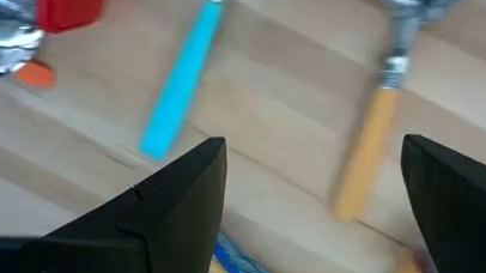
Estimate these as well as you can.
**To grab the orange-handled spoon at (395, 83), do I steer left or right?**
right

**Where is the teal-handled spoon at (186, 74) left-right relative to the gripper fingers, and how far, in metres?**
0.070 m to the left

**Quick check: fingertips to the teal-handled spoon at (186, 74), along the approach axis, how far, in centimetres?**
approx. 12.5 cm

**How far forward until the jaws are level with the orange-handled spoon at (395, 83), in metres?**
approx. 0.109 m

